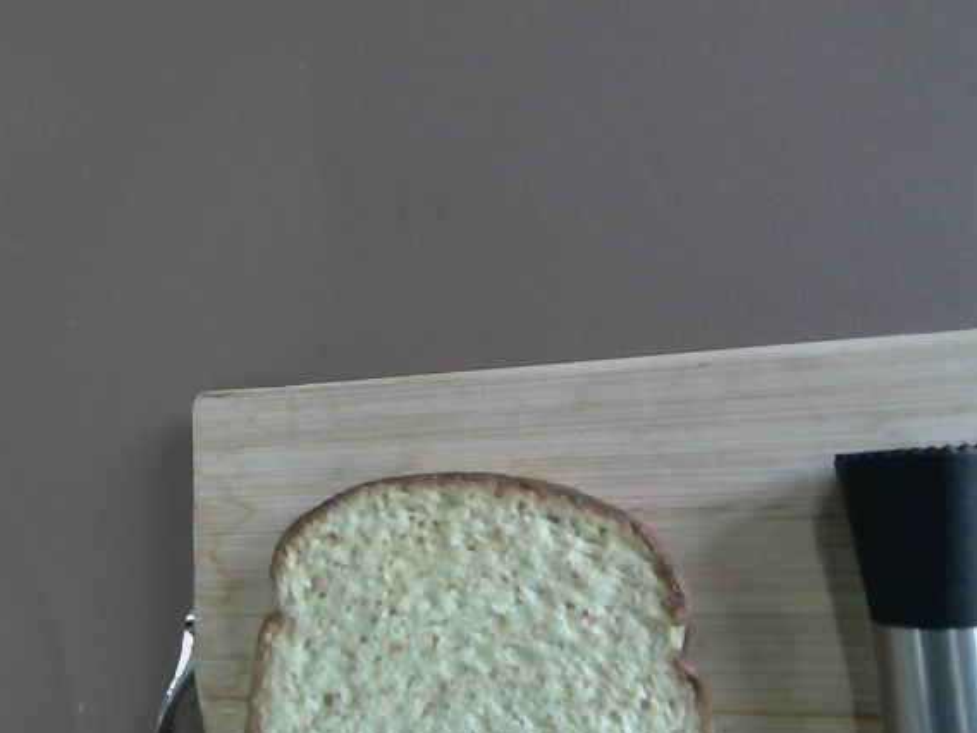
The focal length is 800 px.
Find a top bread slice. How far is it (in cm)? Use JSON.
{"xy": [470, 654], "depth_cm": 18.3}
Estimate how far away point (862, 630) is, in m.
0.181
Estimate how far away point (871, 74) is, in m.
0.209
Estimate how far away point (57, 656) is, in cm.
25.4
